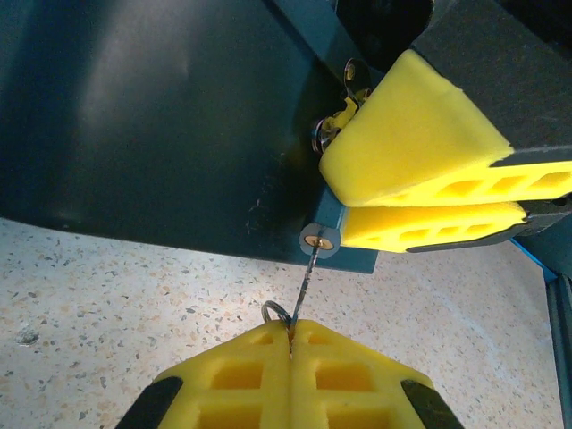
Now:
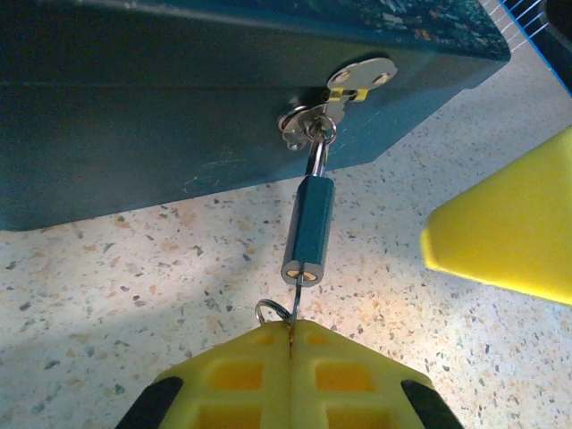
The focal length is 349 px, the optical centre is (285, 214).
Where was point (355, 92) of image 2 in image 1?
moved
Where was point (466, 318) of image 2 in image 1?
hidden
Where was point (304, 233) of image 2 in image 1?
moved
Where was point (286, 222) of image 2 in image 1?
hidden
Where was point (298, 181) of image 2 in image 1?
hidden
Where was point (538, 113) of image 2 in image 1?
hidden
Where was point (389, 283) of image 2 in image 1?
hidden
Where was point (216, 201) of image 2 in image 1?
hidden
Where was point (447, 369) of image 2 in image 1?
out of view
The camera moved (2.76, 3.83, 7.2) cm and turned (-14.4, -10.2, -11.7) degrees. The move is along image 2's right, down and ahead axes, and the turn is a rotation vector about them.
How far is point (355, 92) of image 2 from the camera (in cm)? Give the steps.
In image 1: it moved, so can't triangulate
Estimated depth ≈ 9.2 cm
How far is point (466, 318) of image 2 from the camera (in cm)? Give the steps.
In image 1: hidden, so can't triangulate
Estimated depth ≈ 16.8 cm
